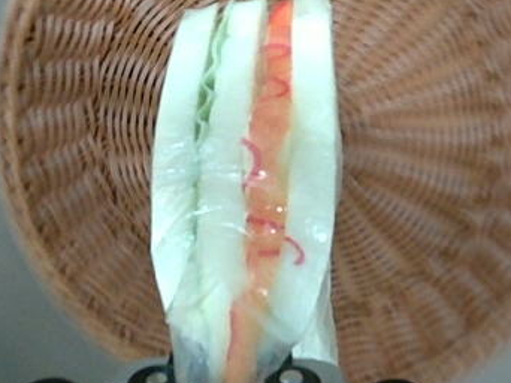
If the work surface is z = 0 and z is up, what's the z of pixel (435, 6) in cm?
About 1.5 cm
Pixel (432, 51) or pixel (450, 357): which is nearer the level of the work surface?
Pixel (432, 51)
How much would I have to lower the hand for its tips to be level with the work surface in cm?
About 17.4 cm
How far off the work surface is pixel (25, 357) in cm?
About 0.0 cm
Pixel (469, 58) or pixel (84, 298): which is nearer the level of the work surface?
Pixel (469, 58)
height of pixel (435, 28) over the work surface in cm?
About 1.6 cm
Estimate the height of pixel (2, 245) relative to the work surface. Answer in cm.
About 0.0 cm
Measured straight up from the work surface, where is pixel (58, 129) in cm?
About 3.1 cm
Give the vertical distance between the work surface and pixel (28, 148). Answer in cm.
About 4.6 cm
